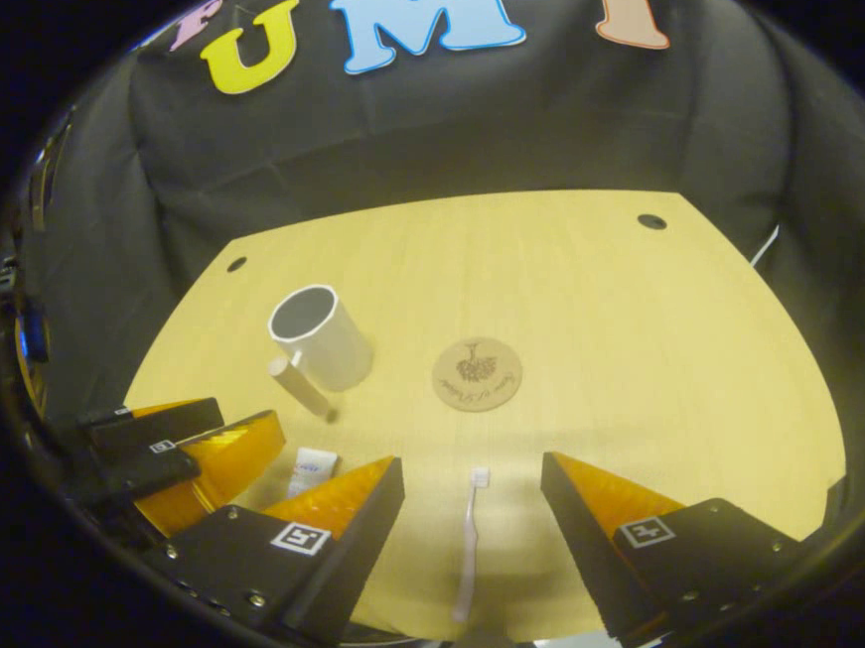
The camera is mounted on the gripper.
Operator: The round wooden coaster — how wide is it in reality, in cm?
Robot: 9.7 centimeters
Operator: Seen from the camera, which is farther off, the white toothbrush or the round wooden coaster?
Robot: the round wooden coaster
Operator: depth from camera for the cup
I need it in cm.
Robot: 27.3 centimeters
